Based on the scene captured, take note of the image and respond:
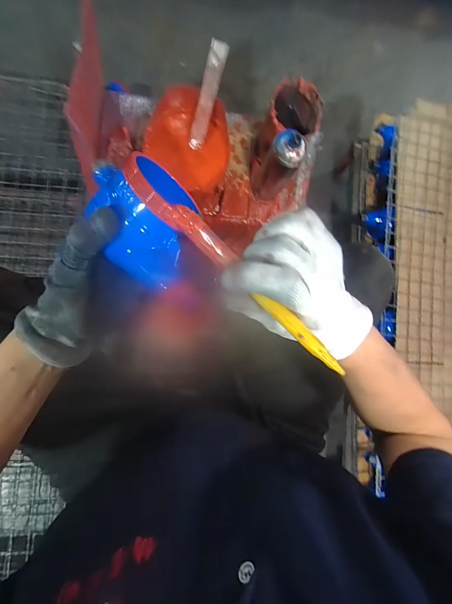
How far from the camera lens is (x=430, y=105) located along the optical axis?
722 mm

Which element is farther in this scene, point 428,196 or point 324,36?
point 324,36

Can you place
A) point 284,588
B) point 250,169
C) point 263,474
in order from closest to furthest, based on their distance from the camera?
1. point 284,588
2. point 263,474
3. point 250,169

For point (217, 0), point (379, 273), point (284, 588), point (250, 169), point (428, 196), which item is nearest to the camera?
point (284, 588)

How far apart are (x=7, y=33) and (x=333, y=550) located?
129.3cm

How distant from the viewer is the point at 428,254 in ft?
2.263

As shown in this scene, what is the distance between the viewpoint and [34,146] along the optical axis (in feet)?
2.255

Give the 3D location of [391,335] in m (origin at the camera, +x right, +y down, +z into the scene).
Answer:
(0.390, 0.079, 0.658)

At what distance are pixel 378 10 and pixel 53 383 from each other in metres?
1.519

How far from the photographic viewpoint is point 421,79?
90.7 cm

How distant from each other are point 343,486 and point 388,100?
1.189 m

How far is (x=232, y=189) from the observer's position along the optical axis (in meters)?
0.597

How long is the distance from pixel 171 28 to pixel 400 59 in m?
0.767

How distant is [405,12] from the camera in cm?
96.8

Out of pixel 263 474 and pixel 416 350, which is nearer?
pixel 263 474

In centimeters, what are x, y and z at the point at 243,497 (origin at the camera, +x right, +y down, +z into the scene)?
(1.5, 16.4, 23.5)

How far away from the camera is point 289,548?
19.8 centimetres

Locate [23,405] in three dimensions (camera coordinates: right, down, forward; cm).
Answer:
(-18.8, 9.6, 25.9)

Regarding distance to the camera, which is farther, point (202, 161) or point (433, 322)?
point (433, 322)

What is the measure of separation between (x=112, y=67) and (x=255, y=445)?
3.425ft

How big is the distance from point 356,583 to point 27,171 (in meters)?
0.896

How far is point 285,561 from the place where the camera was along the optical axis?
189mm

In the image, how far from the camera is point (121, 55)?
80.9 cm
